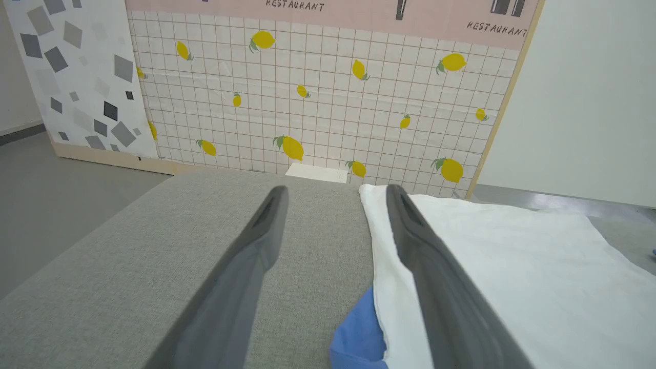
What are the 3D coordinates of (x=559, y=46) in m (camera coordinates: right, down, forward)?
(0.827, -0.453, 0.849)

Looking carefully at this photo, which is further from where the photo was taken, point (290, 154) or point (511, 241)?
point (290, 154)

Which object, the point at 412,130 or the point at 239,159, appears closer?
the point at 412,130

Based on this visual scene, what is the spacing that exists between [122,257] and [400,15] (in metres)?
0.85

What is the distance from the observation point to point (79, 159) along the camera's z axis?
1.16 m

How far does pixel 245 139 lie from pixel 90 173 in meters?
0.78

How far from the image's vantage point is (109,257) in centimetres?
26.8

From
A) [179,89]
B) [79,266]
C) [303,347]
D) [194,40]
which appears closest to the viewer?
[303,347]

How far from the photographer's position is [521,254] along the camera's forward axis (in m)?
0.30

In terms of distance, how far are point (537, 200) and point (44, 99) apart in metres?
2.23

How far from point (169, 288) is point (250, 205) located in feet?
0.51

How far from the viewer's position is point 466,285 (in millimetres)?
75

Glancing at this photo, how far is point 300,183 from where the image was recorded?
1.457 ft

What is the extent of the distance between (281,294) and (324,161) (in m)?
0.76

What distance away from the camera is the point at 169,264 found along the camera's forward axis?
10.32 inches

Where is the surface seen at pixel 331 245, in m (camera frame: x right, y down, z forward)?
(0.007, 0.085, 0.301)

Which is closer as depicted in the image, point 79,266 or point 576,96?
point 79,266

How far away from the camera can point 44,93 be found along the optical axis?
39.68 inches

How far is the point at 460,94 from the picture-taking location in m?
0.80

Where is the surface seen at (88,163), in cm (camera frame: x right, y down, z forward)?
(-114.8, -5.0, 117.9)

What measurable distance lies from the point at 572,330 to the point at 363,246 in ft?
0.68

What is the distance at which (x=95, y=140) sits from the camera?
1.09 m

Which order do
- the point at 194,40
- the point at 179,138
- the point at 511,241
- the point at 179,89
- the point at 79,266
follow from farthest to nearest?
the point at 179,138 → the point at 179,89 → the point at 194,40 → the point at 511,241 → the point at 79,266
